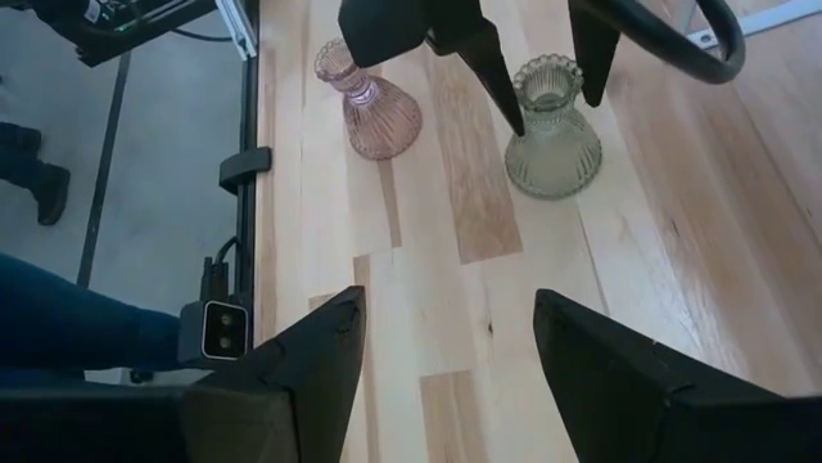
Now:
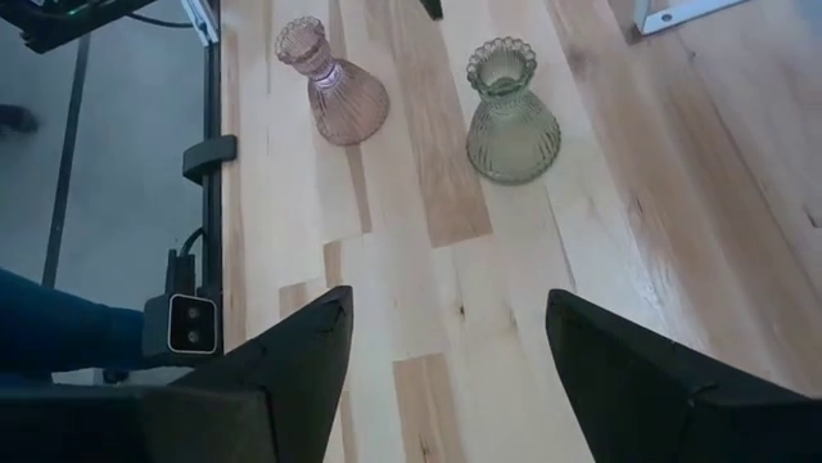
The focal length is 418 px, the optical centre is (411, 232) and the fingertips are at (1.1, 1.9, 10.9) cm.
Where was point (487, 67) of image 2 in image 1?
[532, 84]
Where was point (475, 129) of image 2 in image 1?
[517, 143]
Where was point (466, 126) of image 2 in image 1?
[501, 143]
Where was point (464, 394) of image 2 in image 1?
[490, 412]
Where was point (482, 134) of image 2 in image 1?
[523, 148]
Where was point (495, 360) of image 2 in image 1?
[522, 380]
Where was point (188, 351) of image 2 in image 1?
[220, 357]
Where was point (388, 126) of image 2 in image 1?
[420, 142]
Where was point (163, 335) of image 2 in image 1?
[198, 340]
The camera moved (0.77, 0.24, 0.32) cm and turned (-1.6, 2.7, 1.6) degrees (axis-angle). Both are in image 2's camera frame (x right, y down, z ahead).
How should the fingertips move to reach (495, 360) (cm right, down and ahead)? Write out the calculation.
Same point in image 1: (522, 380)
Lens distortion: small, but the point shifts too little to triangulate reliably
Depth: about 27.0 cm
Right of the camera = (x - centre x) * depth / focal length = (495 - 411) * 27.0 / 418 = 5.4 cm
Down from the camera = (y - centre y) * depth / focal length = (360 - 232) * 27.0 / 418 = 8.3 cm
From the fingertips = (right, down, depth) - fingertips = (5.4, 8.3, 27.0) - (1.1, 1.9, 10.9) = (4.3, 6.4, 16.1) cm
Between the fingers? no
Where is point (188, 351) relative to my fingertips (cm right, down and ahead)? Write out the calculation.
Same point in image 1: (220, 357)
Lens distortion: small
Corrected for the turn = (220, 357) rotated by (1.6, -2.7, -1.6) degrees = (201, 353)
Parallax in x = 201 - 188 = 13 px
Pixels from centre = 201 - 411 = -210 px
Depth = (focal length * move right - pixels from centre * move ahead) / parallax = (418 * 0.77 - (-210) * 0.32) / 13 = (321.86 - (-67.2)) / 13 = 389.06 / 13 = 29.9 cm
Right of the camera: about -16.2 cm
Down from the camera: about 8.6 cm
From the fingertips = (right, down, depth) - fingertips = (-16.2, 8.6, 29.9) - (1.1, 1.9, 10.9) = (-17.3, 6.7, 19.0) cm
Between the fingers? no
